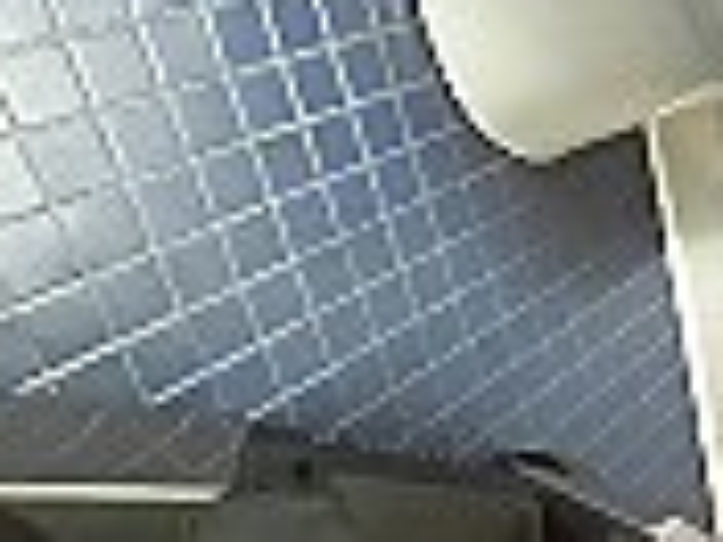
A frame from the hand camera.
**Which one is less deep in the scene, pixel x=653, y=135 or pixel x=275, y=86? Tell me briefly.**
That's pixel x=275, y=86.

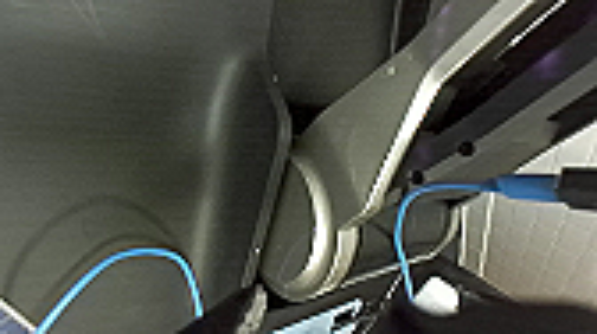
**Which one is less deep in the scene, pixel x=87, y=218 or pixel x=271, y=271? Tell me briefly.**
That's pixel x=87, y=218.

